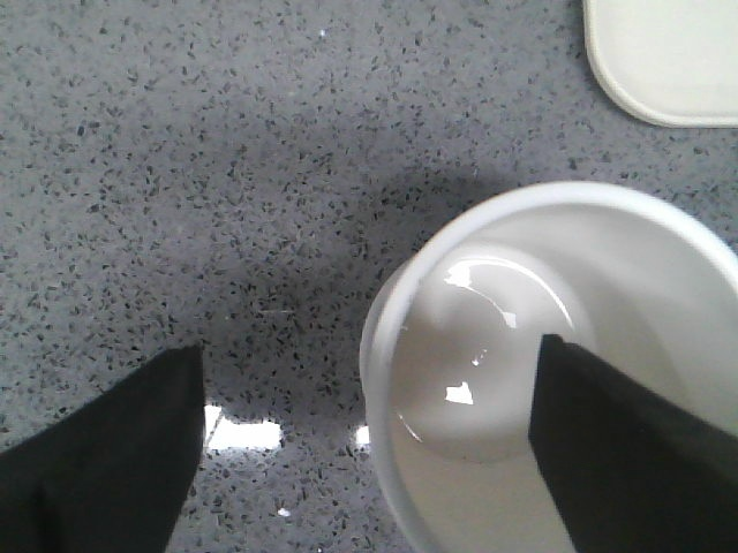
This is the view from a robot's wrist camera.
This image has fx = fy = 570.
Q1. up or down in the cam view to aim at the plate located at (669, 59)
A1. up

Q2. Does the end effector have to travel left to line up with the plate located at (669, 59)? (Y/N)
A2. N

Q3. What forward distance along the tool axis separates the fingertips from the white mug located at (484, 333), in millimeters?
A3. 86

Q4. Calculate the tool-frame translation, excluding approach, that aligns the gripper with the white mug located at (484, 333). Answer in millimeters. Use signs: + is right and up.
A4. [43, -29]

